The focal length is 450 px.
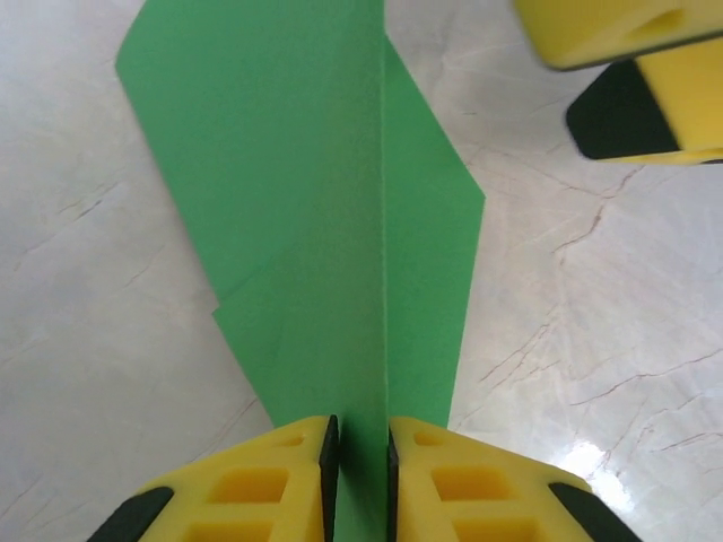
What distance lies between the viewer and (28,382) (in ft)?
0.414

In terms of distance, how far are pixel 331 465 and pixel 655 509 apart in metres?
0.124

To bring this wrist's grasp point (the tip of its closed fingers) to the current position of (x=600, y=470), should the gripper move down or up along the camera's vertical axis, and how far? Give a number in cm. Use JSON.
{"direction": "down", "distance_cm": 2.8}

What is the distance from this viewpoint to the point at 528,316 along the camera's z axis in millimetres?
150

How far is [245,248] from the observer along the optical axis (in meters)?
0.137

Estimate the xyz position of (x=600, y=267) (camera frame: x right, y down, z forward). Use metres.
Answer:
(0.088, -0.002, 0.159)

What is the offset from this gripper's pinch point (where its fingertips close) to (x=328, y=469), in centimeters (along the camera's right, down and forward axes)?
(-0.5, -0.2, -1.8)

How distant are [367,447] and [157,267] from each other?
3.56 inches

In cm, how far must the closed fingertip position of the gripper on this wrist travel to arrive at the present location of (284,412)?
4.0

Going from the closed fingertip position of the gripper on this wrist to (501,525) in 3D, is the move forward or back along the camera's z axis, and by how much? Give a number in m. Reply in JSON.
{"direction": "back", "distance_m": 0.036}

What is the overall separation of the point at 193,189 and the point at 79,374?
0.214 feet

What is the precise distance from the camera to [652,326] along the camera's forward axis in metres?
0.155

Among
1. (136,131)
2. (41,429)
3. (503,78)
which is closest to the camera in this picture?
(41,429)

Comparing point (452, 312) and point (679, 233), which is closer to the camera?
point (452, 312)

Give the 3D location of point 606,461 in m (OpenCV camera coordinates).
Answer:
(0.081, 0.061, 0.142)

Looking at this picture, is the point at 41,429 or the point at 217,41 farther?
the point at 217,41

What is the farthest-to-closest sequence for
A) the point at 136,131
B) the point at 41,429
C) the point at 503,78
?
the point at 503,78
the point at 136,131
the point at 41,429

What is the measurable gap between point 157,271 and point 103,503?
0.219 feet

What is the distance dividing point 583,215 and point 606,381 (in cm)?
6.0

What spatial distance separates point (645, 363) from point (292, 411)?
0.122 meters

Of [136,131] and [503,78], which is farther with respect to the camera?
[503,78]

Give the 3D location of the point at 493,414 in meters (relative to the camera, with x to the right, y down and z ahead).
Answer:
(0.044, 0.045, 0.141)

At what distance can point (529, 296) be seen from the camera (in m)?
0.152

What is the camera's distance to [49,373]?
0.127m

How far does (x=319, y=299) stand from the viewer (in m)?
0.126

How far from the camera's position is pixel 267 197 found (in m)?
0.139

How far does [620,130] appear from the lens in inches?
4.30
